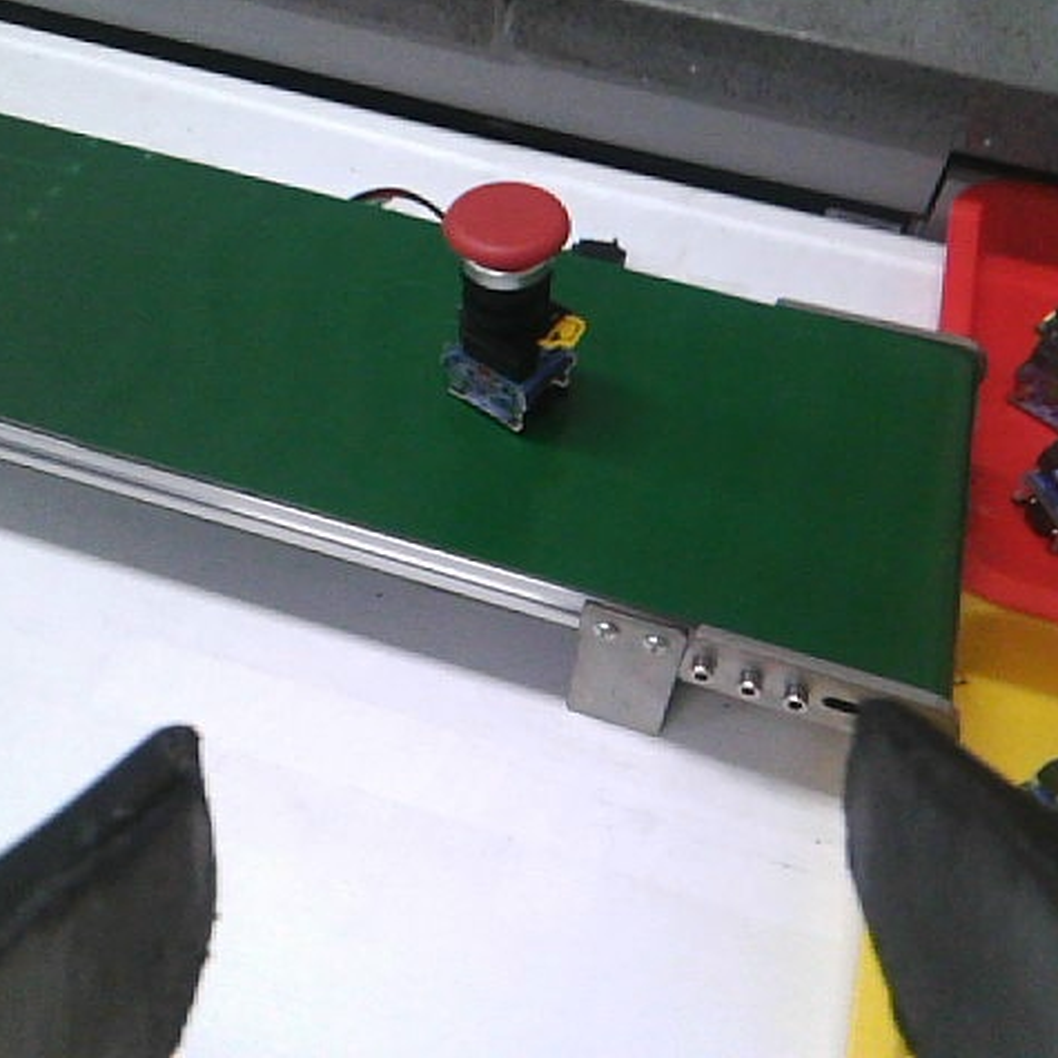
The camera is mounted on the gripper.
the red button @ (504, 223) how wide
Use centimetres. 3.7 cm
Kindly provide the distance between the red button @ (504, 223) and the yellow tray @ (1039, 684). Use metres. 0.250 m
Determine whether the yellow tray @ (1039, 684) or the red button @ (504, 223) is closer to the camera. the red button
